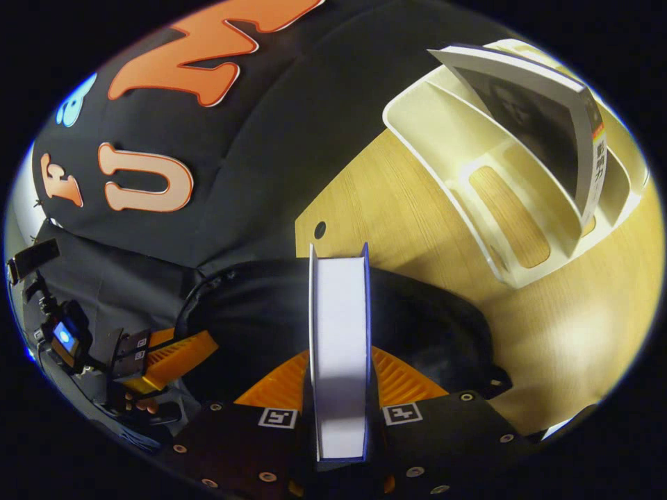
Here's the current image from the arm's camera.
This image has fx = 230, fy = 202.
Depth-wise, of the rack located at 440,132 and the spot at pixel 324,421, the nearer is the spot at pixel 324,421.
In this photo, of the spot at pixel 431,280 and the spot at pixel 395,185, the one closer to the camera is the spot at pixel 431,280.
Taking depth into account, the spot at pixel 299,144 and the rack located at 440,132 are 34.1 centimetres apart.
